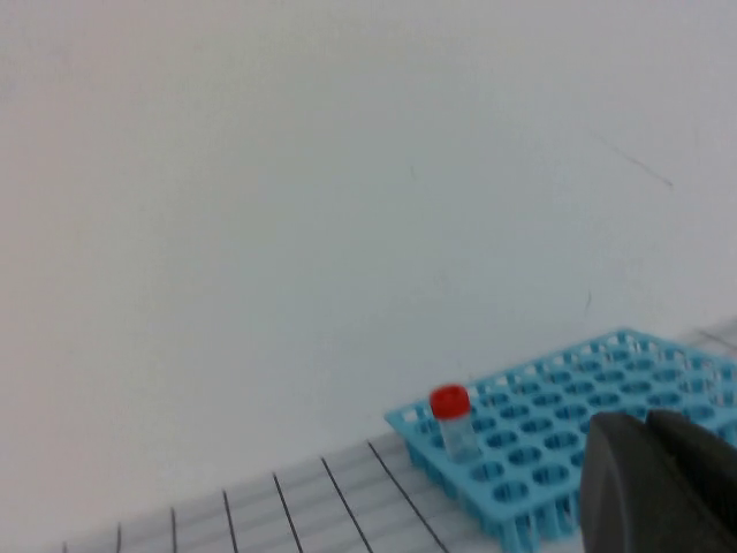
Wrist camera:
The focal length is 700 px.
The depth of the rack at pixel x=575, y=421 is 552 mm.
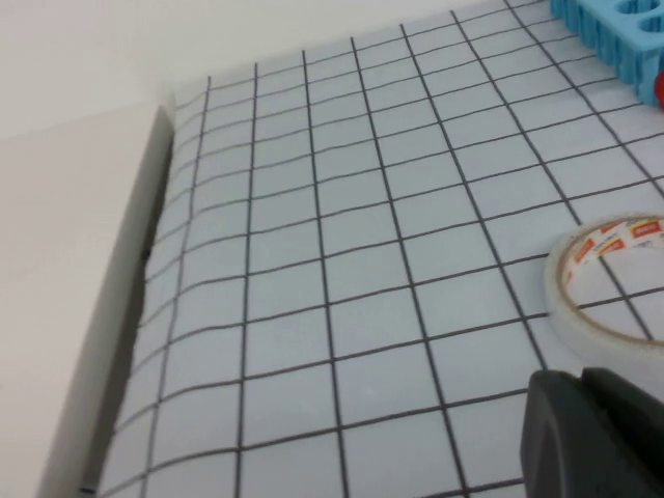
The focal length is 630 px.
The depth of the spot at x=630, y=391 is 101 mm.
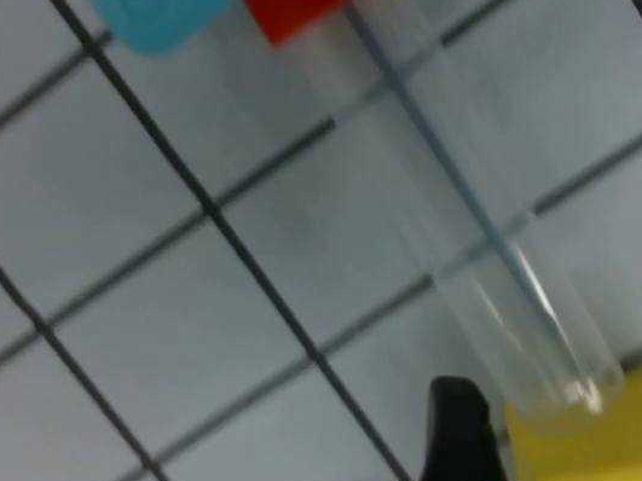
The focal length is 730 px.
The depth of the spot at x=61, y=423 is 190 mm.
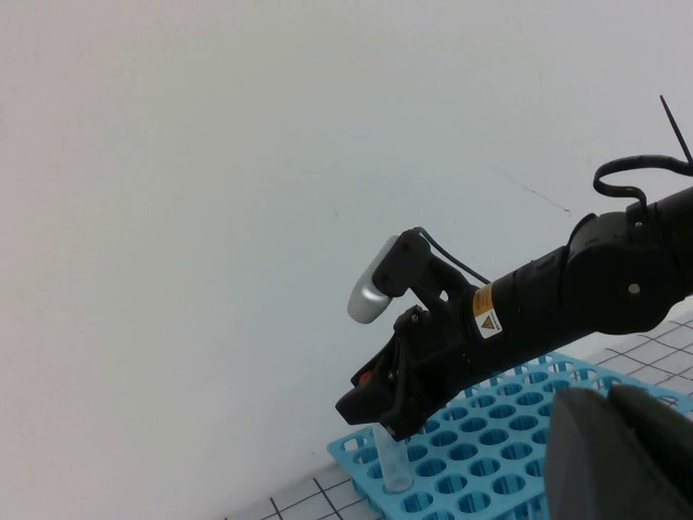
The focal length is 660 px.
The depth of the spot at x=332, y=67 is 633 mm.
